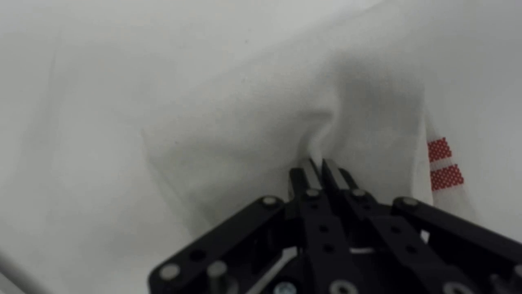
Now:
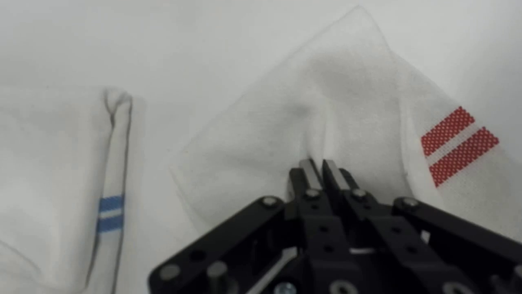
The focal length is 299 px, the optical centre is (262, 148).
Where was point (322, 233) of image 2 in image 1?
on the gripper
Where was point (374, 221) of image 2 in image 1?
on the gripper
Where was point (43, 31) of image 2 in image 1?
out of view
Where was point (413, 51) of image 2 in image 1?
out of view
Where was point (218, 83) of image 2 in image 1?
out of view
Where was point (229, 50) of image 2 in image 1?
out of view
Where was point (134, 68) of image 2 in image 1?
out of view
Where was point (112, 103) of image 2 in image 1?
out of view
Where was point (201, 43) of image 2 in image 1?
out of view
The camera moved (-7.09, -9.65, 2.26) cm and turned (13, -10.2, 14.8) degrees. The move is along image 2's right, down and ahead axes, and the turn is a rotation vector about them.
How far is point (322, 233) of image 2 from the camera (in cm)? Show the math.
Match in image 1: it moves with the camera, so can't triangulate
Estimated depth ≈ 9.6 cm
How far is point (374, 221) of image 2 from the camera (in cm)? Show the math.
Match in image 1: it moves with the camera, so can't triangulate
Estimated depth ≈ 10.5 cm
